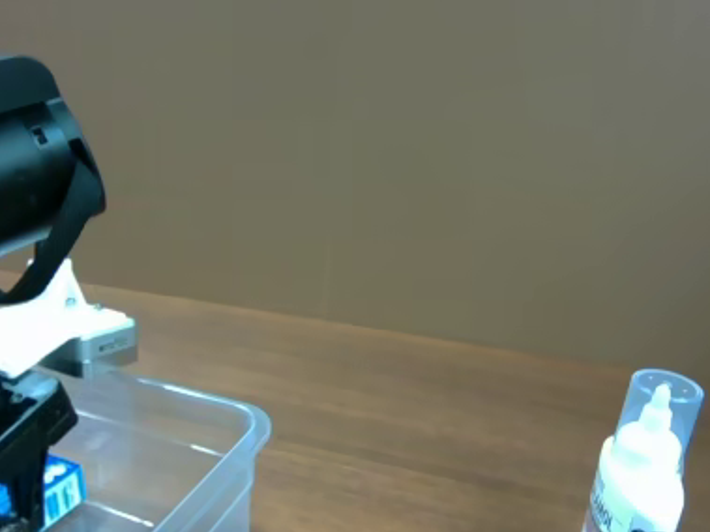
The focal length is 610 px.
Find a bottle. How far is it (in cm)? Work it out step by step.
Position in the image: (637, 497)
Endpoints: (591, 499), (678, 521)
Apparent span = √((678 - 591)² + (521 - 499)²) = 90 px
Physical span ≈ 4.0 cm
Depth = focal length · physical span / apparent span = 610 · 4.0 / 90 = 27.1 cm
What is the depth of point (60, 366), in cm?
30.0
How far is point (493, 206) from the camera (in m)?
0.575
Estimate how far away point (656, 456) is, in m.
0.265
